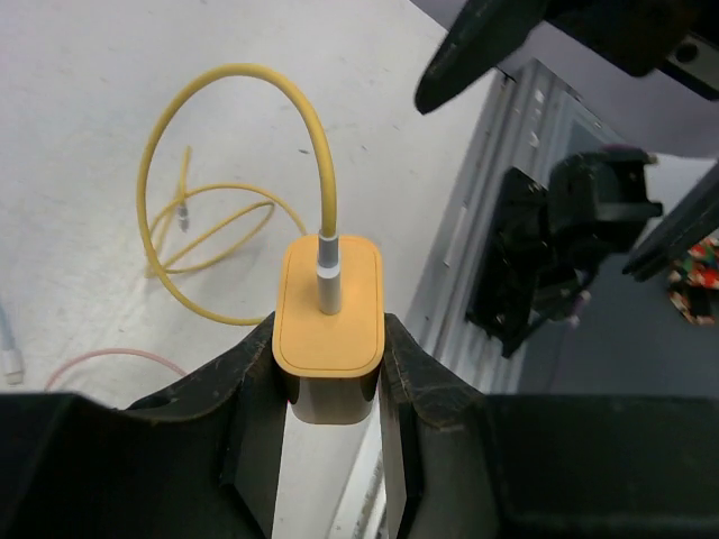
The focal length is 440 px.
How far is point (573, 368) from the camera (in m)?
0.47
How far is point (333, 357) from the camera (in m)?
0.10
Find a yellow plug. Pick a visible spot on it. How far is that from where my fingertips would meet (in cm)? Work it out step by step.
Where the fingertips would meet: pixel (335, 323), depth ~ 14.9 cm
Yellow plug: pixel (328, 354), depth ~ 10.6 cm
Ahead = object depth - fingertip depth = 10.6 - 14.9 = -4.3 cm
Right of the fingertips ~ 0.0 cm
Down from the fingertips ~ 0.3 cm
Straight-line distance = sqrt(ahead**2 + right**2 + down**2) = sqrt((-4.3)**2 + 0.0**2 + 0.3**2) = 4.3 cm
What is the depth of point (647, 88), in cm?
57.1
